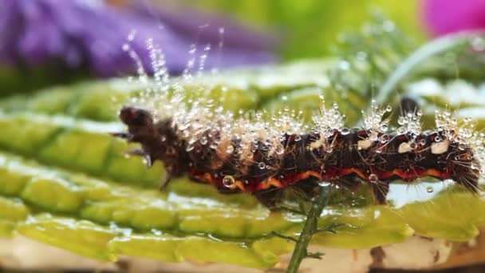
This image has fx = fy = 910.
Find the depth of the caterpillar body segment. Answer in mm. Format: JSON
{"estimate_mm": 73}
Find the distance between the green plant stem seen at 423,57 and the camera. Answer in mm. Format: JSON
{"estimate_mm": 89}
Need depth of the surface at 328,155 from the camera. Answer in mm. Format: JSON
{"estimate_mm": 73}
